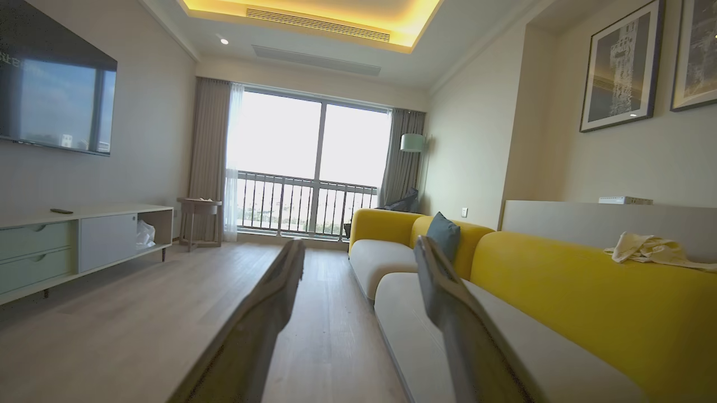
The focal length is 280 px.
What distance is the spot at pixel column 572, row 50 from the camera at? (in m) 1.855
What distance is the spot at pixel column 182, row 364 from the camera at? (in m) 1.125
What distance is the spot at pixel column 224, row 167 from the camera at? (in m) 3.315
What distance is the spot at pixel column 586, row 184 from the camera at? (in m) 1.659
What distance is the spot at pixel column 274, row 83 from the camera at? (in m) 3.449
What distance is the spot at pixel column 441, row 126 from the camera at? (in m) 3.269
